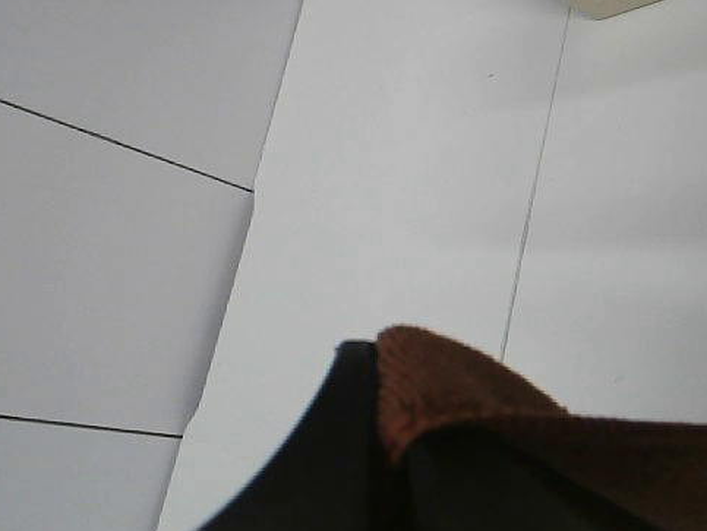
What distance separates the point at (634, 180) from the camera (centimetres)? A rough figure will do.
65 centimetres.
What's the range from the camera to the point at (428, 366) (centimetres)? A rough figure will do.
Maybe 10 centimetres.
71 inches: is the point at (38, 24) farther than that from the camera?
Nope
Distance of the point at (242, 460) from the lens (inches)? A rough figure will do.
Looks like 41 inches.
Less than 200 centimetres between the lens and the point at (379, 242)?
Yep
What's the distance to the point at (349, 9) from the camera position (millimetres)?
1127 millimetres, roughly.
